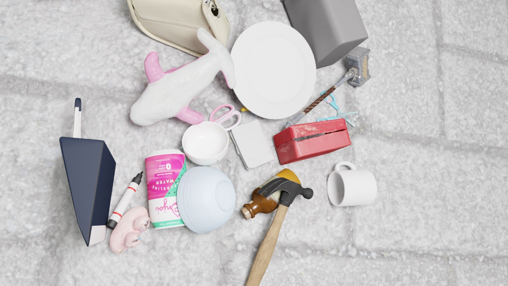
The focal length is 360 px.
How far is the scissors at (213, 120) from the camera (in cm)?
88.8
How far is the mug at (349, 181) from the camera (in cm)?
93.9
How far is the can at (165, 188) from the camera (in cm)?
80.3
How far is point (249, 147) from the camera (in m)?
0.894
